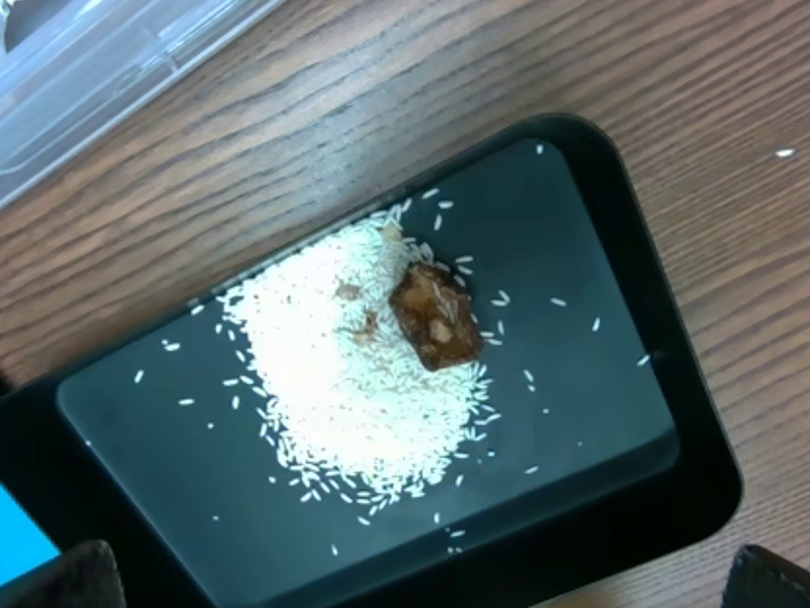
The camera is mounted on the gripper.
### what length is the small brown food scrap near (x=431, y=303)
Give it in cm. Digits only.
4.3

